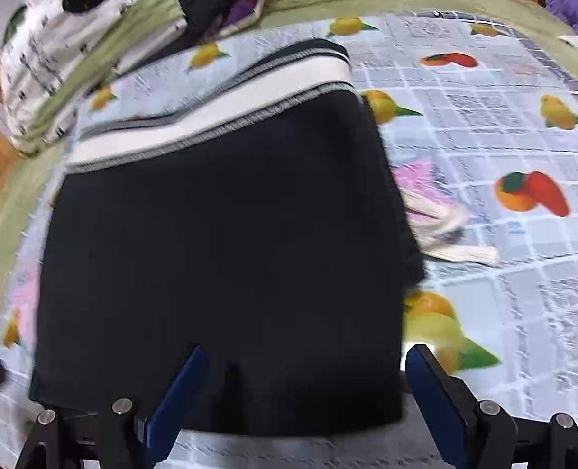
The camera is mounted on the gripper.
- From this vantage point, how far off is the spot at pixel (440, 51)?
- 321 millimeters.
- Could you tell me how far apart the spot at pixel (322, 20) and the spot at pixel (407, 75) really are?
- 220 millimeters.
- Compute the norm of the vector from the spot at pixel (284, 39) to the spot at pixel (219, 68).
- 116 millimeters.
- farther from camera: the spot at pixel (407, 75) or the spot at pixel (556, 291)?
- The spot at pixel (407, 75).
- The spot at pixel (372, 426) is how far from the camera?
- 131 millimeters.
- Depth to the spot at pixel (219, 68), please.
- 417 millimeters.
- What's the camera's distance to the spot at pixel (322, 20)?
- 406 millimeters.
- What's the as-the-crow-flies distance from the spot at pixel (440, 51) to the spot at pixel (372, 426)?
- 453 millimeters.
